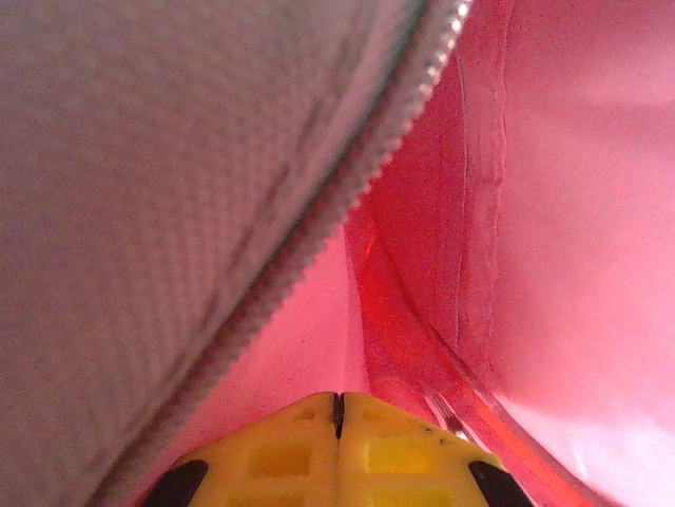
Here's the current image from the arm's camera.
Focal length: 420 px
Guess how far the point at (x=222, y=456) is from the lens.
2.5 in
Please tell me the depth of the point at (x=191, y=399) as seen from the camera.
2.4 in
Report the depth value at the point at (x=228, y=455).
2.5 in
distance the point at (x=434, y=434) and the point at (x=373, y=452)
0.4 in
